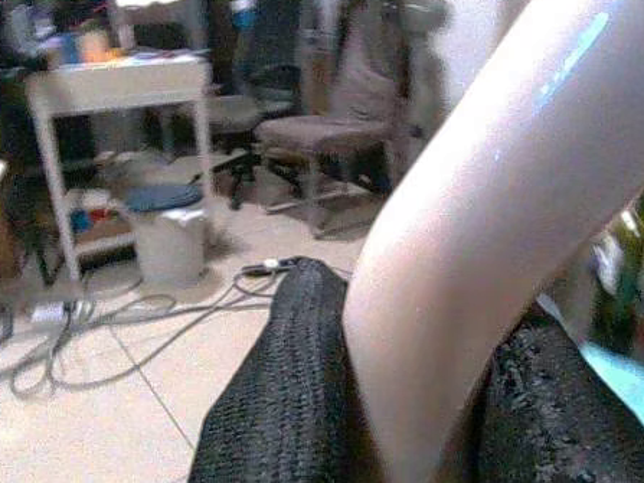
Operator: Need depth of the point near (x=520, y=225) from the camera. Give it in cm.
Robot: around 6.4 centimeters
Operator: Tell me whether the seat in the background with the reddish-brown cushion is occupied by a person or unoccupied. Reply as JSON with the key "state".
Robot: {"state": "unoccupied"}
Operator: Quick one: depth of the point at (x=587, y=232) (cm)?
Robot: around 6.5 centimeters
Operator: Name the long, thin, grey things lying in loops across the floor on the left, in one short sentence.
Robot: They are electrical cables.
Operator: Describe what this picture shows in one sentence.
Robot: A cluttered room with a tiled floor, chairs, a small table and tangled cables is seen past two black textured gripper fingers and a large, smooth, pale curved object in the foreground.
